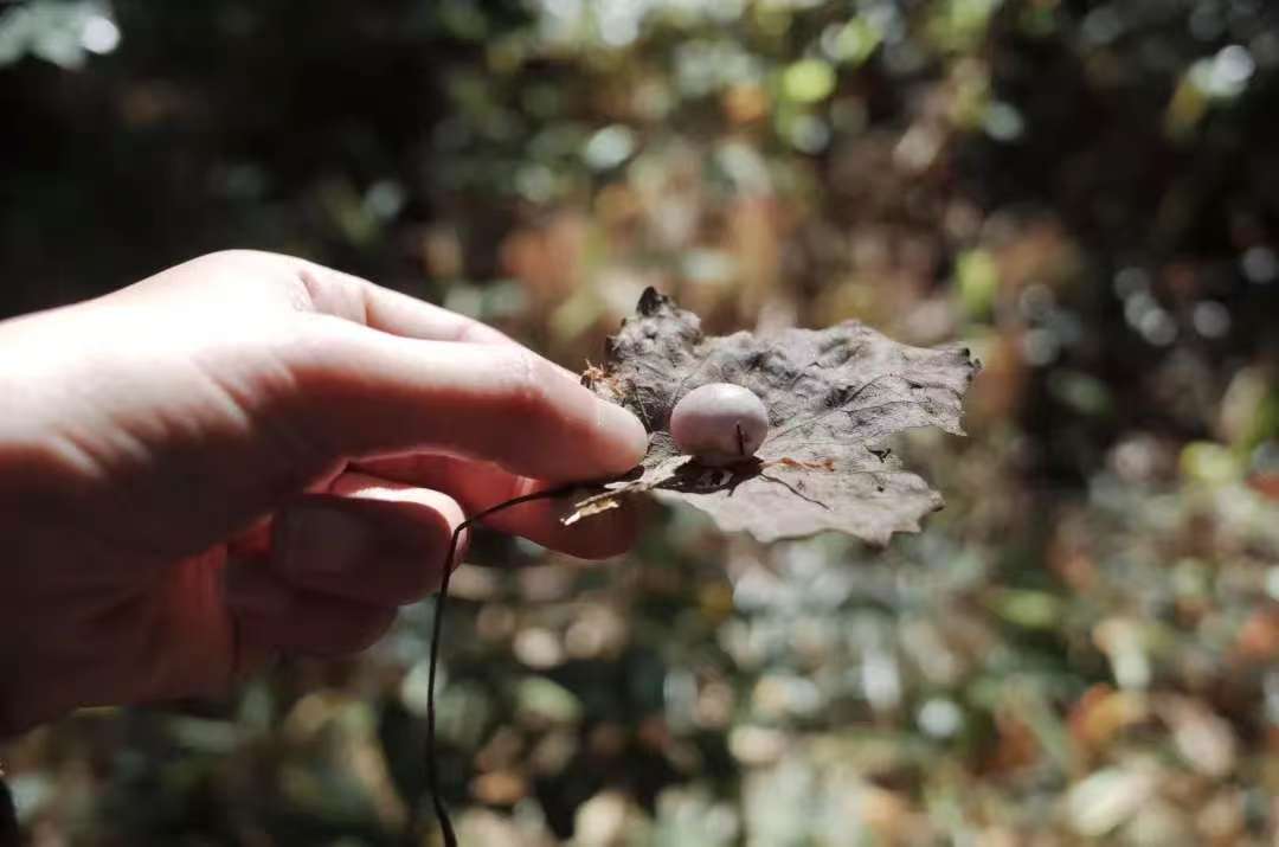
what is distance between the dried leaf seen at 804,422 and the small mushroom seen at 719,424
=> Around 0.9 inches, point to point.
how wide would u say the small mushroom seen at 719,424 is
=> Just about 0.7 inches.
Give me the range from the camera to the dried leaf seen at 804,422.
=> I'd estimate 10.4 inches.
